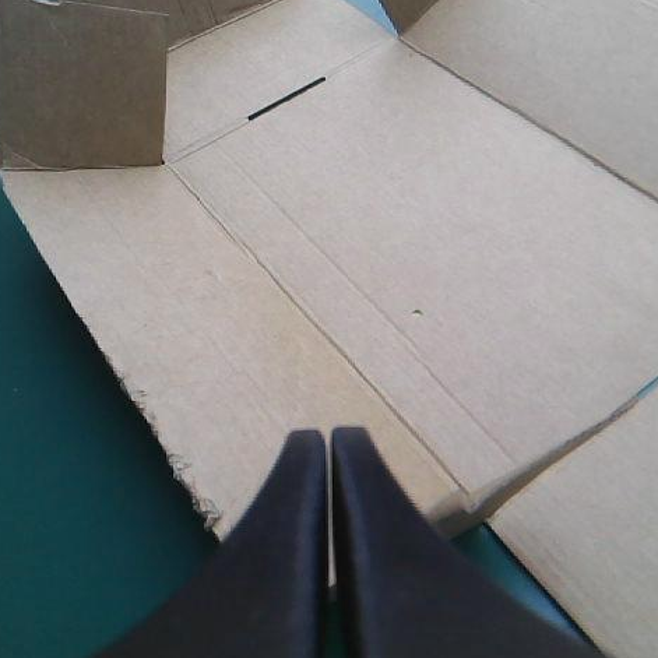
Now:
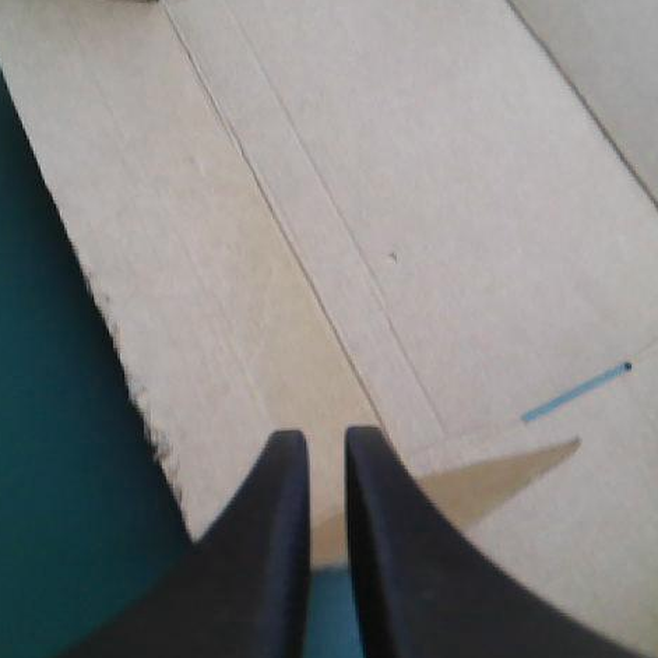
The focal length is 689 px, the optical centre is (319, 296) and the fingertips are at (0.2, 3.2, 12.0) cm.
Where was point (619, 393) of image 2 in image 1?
out of view
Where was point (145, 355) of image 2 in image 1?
[185, 434]
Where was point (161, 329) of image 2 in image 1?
[197, 410]
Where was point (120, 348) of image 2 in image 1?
[159, 432]
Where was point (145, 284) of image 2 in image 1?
[177, 375]
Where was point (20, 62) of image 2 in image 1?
[45, 225]
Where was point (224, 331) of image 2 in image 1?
[261, 403]
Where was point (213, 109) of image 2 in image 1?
[223, 231]
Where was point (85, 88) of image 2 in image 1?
[106, 235]
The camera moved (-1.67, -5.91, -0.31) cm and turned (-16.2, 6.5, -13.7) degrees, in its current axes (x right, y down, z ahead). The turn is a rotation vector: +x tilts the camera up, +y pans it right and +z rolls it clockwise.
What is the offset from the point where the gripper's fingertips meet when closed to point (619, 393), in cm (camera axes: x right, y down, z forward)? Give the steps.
Same point in image 1: out of view, so can't triangulate
Estimated depth ~ 30.9 cm
Right of the camera ~ 13.3 cm
Down from the camera ~ 4.3 cm
Offset = (right, down, depth) - fingertips = (13.3, 4.3, 30.9) - (0.2, 3.2, 12.0) = (13.1, 1.1, 18.9) cm
Would the fingertips close on that exact spot? no
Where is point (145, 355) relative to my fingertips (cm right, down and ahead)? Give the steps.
Same point in image 1: (185, 434)
Lens distortion: small
Without the rotation = (185, 434) rotated by (16.2, -6.5, 13.7) degrees = (97, 194)
Disparity in y = 194 - 355 = -161 px
Pixels from centre = 194 - 296 = -102 px
Depth = (focal length * move down - pixels from centre * move ahead) / disparity = (689 * (-5.91) - (-102) * (-0.31)) / (-161) = (-4071.99 - 31.62) / (-161) = -4103.61 / (-161) = 25.5 cm
Right of the camera = (x - centre x) * depth / focal length = (145 - 319) * 25.5 / 689 = -6.4 cm
Down from the camera = (y - centre y) * depth / focal length = (355 - 296) * 25.5 / 689 = 2.2 cm
Offset = (right, down, depth) - fingertips = (-6.4, 2.2, 25.5) - (0.2, 3.2, 12.0) = (-6.6, -1.0, 13.5) cm
Would the fingertips close on that exact spot? no
